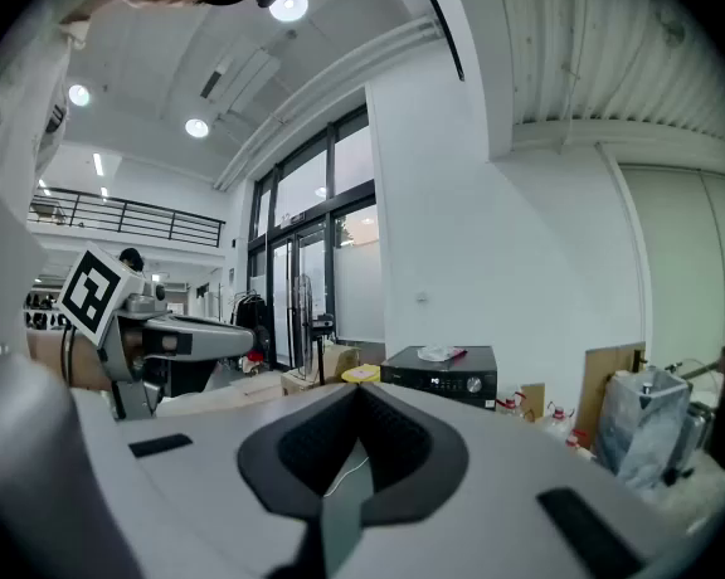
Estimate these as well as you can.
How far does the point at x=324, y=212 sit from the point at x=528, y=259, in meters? 2.64 m
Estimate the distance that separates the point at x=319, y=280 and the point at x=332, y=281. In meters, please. 0.30 m
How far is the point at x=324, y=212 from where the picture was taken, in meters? 2.78 m
